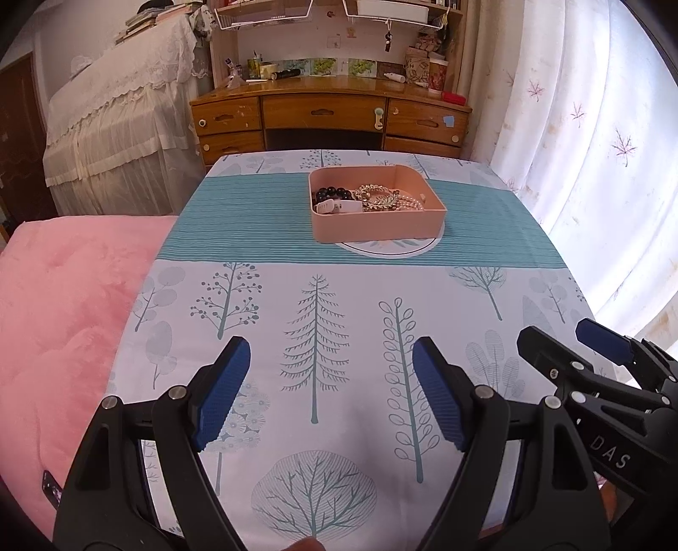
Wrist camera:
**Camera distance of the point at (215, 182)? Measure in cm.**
about 45 centimeters

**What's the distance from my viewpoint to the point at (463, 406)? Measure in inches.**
about 3 inches

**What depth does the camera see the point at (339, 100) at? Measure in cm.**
about 85 centimeters

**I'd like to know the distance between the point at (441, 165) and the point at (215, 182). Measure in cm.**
about 48 centimeters

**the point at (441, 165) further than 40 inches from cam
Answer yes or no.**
no

